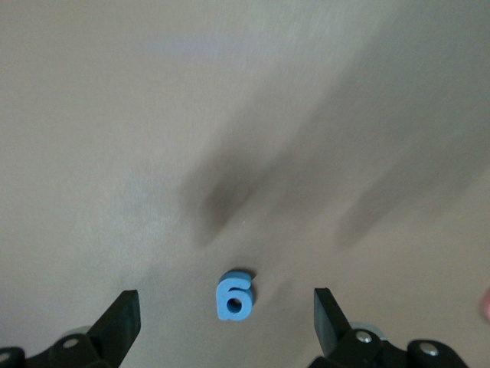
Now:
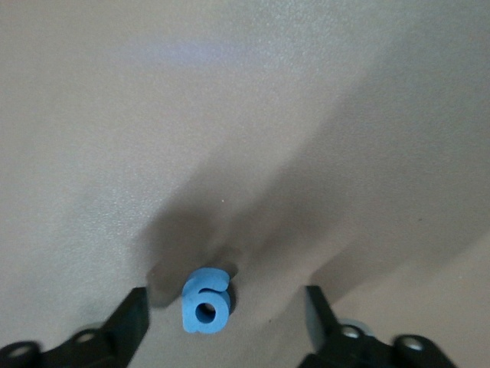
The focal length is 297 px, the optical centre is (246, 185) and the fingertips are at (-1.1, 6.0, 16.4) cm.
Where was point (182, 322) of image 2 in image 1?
[217, 312]
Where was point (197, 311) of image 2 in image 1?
[228, 304]
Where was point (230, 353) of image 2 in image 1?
[254, 334]
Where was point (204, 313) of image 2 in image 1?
[233, 305]
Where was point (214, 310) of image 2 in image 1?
[241, 303]
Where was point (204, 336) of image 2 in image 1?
[234, 322]
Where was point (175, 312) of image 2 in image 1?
[211, 305]
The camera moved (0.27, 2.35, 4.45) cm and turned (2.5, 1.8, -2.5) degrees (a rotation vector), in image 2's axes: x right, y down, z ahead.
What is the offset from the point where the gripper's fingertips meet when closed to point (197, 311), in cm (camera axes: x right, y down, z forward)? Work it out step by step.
In image 1: (228, 304)
Lens distortion: small, but the point shifts too little to triangulate reliably
Estimated depth ≈ 14.5 cm
Right of the camera = (x − centre x) × depth ÷ focal length = (197 − 246) × 14.5 ÷ 297 = -2.4 cm
Down from the camera = (y − centre y) × depth ÷ focal length = (311 − 185) × 14.5 ÷ 297 = 6.2 cm
Offset = (right, down, depth) − fingertips = (-2.4, 6.2, 14.5) − (-1.1, 6.0, 16.4) = (-1.3, 0.2, -1.9) cm
Would the fingertips close on that exact spot? yes
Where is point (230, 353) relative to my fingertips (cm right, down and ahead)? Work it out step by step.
In image 1: (254, 334)
Lens distortion: small
Corrected for the turn = (254, 334) rotated by (-2.5, -1.8, 2.5) degrees = (238, 351)
Disparity in x = 238 − 230 = 8 px, too small to triangulate
Estimated depth ≈ 16.1 cm
Right of the camera = (x − centre x) × depth ÷ focal length = (230 − 246) × 16.1 ÷ 297 = -0.9 cm
Down from the camera = (y − centre y) × depth ÷ focal length = (353 − 185) × 16.1 ÷ 297 = 9.1 cm
Offset = (right, down, depth) − fingertips = (-0.9, 9.1, 16.1) − (-1.1, 6.0, 16.4) = (0.2, 3.1, -0.3) cm
Would the fingertips close on that exact spot? no
